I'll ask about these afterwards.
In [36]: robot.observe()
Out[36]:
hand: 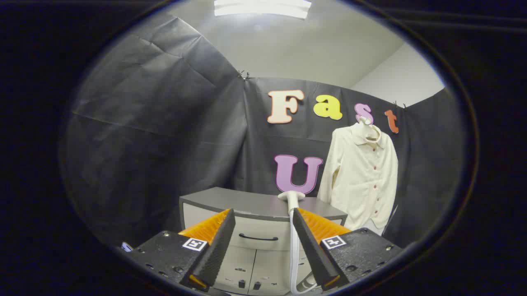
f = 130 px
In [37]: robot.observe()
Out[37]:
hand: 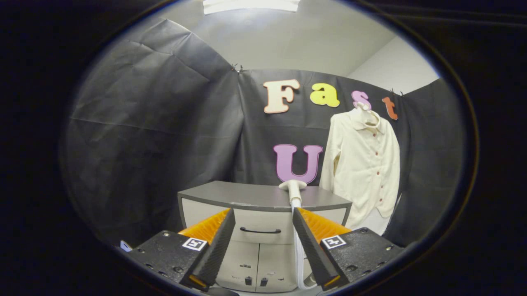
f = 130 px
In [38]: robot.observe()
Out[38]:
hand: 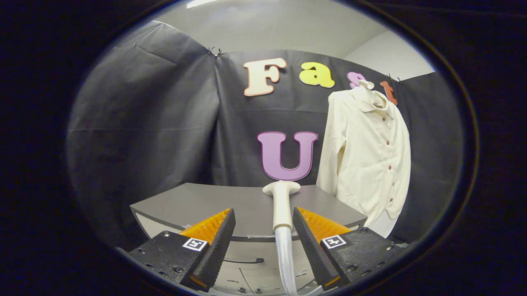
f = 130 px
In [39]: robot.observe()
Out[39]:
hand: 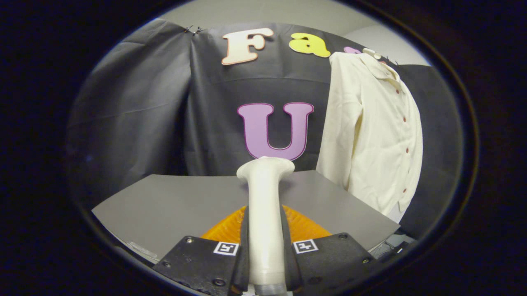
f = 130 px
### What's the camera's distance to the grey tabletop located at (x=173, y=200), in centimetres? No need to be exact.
19 centimetres

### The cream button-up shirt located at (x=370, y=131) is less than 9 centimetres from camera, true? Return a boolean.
false

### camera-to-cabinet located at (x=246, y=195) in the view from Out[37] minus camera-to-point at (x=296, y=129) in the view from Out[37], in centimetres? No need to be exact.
-47 centimetres

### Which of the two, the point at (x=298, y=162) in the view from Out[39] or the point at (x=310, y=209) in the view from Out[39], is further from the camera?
the point at (x=298, y=162) in the view from Out[39]

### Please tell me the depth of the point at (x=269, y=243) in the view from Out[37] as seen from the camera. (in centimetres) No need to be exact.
31 centimetres

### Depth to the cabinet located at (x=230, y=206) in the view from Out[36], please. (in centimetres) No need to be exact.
37 centimetres

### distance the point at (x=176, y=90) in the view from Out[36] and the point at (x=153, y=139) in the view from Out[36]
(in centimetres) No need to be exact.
25 centimetres

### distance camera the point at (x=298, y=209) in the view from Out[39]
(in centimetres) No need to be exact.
18 centimetres

